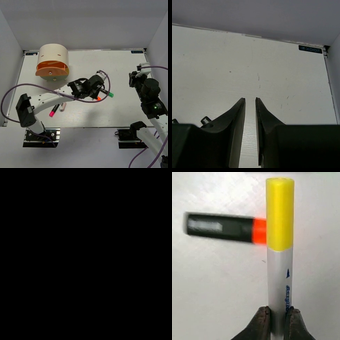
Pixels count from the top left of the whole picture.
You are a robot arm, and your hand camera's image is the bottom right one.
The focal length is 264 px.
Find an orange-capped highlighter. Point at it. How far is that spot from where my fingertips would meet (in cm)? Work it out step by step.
Where the fingertips would meet: at (280, 314), depth ≈ 14.9 cm
Orange-capped highlighter: at (225, 227), depth ≈ 28.1 cm
Forward = object depth - fingertip depth = 28.1 - 14.9 = 13.2 cm
Right of the fingertips ≈ -6.4 cm
Down from the fingertips ≈ -7.8 cm
Total distance = √(forward² + right² + down²) = √(13.2² + (-6.4)² + (-7.8)²) = 16.6 cm
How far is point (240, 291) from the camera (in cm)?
30.5
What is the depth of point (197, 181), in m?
0.282
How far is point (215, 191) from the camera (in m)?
0.285
